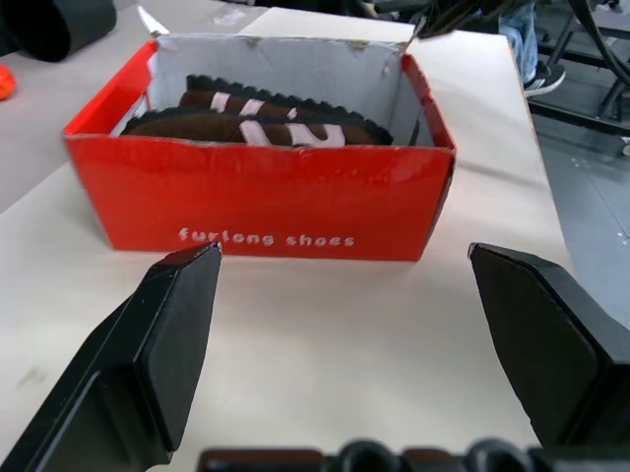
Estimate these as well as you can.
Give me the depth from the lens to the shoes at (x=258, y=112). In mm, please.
267 mm
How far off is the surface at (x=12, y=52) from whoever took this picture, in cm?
44.1 cm
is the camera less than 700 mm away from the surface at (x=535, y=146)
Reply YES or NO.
YES
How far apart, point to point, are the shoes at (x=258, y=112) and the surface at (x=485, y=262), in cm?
21.0 cm
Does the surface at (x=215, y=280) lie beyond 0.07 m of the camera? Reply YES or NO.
YES
